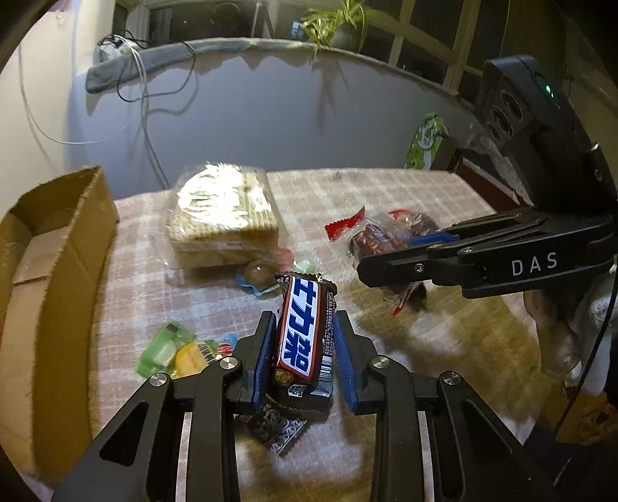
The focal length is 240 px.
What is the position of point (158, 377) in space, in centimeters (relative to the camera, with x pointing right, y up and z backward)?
(-5.2, -4.3, -6.5)

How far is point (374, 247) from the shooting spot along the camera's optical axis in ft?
0.472

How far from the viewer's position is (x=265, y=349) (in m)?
0.090

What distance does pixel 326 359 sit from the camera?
0.107 metres

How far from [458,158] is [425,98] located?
0.304 metres

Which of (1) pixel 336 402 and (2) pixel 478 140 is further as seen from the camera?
(2) pixel 478 140

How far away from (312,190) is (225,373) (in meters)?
0.236

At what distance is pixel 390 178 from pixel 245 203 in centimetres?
25.3

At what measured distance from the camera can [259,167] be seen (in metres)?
0.689

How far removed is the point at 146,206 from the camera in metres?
0.216

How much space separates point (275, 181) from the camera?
27.6 centimetres

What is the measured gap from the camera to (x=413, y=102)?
687 millimetres

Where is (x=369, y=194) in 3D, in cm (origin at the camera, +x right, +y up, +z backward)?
(8.4, 7.9, -28.9)

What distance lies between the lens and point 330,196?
0.885ft

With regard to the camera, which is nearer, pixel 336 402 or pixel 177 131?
pixel 336 402

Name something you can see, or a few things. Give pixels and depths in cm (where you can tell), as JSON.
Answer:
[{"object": "glossy brown-and-blue foil-wrapped chocolate bar", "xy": [304, 332], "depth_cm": 11.2}, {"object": "brown cardboard box", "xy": [58, 270]}]

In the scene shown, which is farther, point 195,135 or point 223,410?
point 195,135

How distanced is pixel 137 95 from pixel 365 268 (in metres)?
0.648
